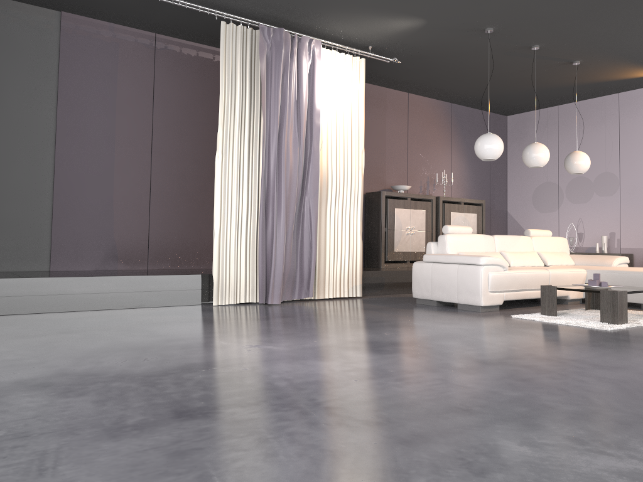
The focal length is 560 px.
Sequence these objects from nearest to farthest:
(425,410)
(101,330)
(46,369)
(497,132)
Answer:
(425,410)
(46,369)
(101,330)
(497,132)

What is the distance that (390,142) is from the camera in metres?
8.44

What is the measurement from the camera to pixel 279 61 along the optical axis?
18.9 ft

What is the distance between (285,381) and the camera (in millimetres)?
2525

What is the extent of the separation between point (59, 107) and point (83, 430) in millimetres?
4734

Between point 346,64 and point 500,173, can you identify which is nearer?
point 346,64

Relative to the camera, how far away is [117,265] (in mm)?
6039

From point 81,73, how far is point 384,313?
13.2 feet

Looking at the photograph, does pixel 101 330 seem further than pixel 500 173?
No

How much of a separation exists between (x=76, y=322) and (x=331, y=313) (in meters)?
2.10

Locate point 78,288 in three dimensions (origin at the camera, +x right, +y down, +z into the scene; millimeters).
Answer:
(-2127, 655, 4863)

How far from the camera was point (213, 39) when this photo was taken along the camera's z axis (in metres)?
6.53

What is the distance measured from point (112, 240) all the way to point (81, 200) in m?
0.52

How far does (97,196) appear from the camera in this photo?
594 cm

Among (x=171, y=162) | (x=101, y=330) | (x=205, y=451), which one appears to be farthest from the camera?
(x=171, y=162)

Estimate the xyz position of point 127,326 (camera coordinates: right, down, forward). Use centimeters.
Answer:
(-141, 82, 404)

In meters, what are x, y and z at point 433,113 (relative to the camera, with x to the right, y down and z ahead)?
(1.81, -1.61, 9.00)

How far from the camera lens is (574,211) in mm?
8979

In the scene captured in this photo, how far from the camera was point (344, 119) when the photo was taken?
21.2 feet

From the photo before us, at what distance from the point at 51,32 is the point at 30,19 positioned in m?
0.22

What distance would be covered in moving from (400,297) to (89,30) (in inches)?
180

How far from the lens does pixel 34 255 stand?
18.3 ft

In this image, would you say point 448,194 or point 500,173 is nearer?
point 448,194
